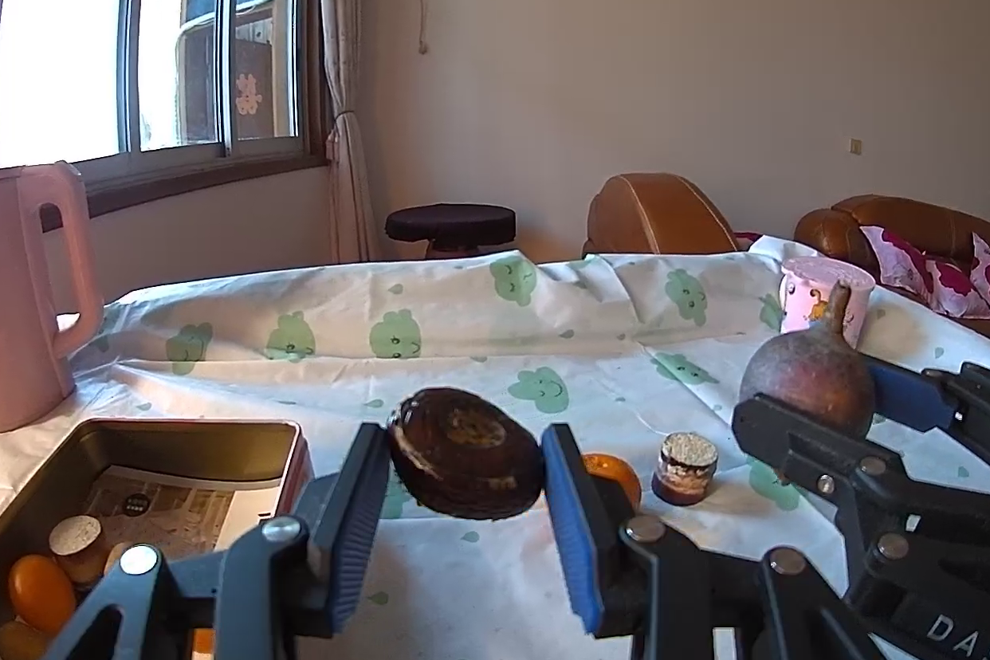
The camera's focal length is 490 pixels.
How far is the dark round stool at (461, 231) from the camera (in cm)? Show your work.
Real size: about 58.8 cm
Edges: (384, 231), (516, 231)
Size in pixels = 516 - 384 = 132 px
Depth = focal length * real size / size in pixels = 490 * 58.8 / 132 = 218.3 cm
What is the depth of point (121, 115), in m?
1.107
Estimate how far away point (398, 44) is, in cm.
233.2
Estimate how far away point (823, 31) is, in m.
1.817
